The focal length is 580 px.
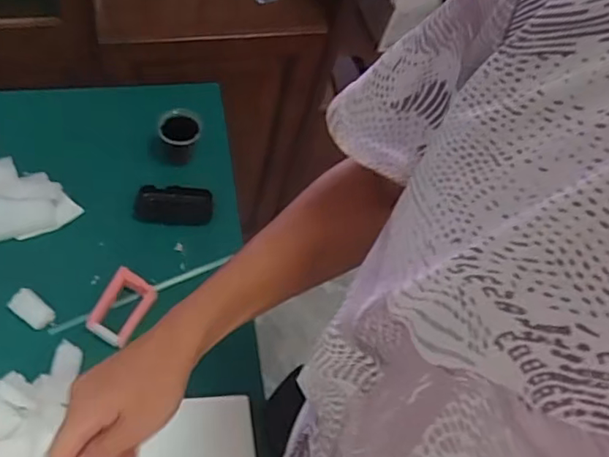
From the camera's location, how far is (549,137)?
0.814 ft

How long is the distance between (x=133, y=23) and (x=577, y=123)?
3.146 ft

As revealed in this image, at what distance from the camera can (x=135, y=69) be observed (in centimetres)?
99.6

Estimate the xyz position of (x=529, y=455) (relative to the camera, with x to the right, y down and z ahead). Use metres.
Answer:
(0.083, 0.086, 0.248)

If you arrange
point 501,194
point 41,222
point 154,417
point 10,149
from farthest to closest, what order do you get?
point 10,149 > point 41,222 > point 154,417 > point 501,194

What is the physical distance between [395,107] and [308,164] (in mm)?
970

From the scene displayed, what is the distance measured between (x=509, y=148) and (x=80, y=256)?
66.0cm

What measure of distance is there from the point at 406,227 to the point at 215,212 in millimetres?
539

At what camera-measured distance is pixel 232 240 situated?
0.825 meters

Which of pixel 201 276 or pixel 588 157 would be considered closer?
pixel 588 157

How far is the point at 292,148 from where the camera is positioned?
1282 millimetres

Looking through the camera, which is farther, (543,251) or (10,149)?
(10,149)

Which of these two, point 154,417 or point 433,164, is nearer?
point 433,164

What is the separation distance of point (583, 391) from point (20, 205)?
0.744 metres

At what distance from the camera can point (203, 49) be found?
1009mm

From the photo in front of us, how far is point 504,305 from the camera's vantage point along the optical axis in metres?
0.255

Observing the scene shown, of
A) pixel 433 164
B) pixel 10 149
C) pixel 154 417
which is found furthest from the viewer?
pixel 10 149

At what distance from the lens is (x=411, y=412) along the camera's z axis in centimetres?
31.8

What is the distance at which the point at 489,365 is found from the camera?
0.262 metres

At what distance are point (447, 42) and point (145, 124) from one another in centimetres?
77.4

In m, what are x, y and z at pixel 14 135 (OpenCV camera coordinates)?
(-0.521, -0.167, 0.958)

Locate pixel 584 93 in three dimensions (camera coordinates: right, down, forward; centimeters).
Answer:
(10.0, -5.0, 23.8)

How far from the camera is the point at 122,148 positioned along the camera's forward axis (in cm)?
102.8
